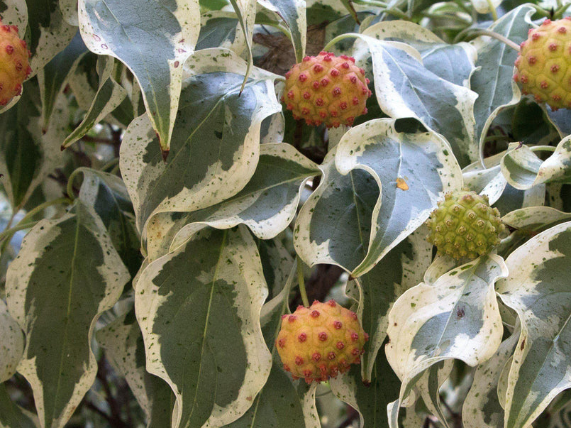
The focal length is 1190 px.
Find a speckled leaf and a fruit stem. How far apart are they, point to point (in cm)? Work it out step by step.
Speckled leaf: at (67, 316), depth ≈ 27.2 cm
Fruit stem: at (498, 38), depth ≈ 29.2 cm
Gap in the image plane ≈ 12.0 cm
Depth gap = 29.2 - 27.2 = 2.0 cm
Total distance = √(gap in the image plane² + depth gap²) = √(12.0² + 2.0²) = 12.2 cm
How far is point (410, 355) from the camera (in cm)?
23.7
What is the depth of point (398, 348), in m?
0.240
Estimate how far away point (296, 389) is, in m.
0.264
